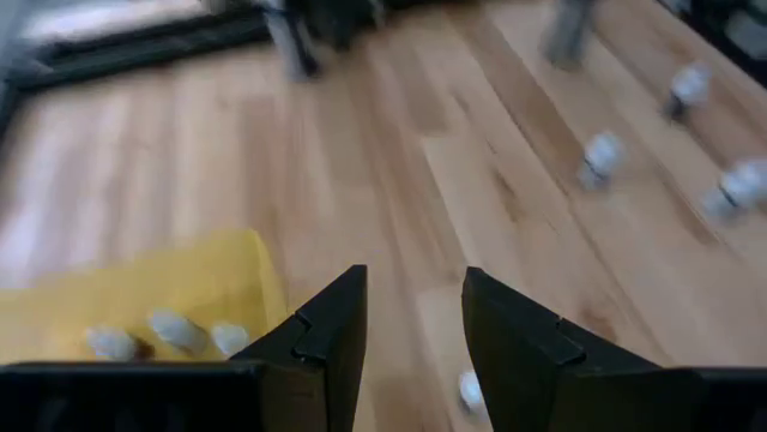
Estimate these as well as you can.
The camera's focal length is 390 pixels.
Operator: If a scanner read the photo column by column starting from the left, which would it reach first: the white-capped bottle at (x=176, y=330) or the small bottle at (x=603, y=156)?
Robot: the white-capped bottle
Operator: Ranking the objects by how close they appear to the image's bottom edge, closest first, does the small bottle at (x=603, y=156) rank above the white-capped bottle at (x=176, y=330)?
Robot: no
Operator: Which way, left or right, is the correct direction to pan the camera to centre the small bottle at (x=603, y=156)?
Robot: right
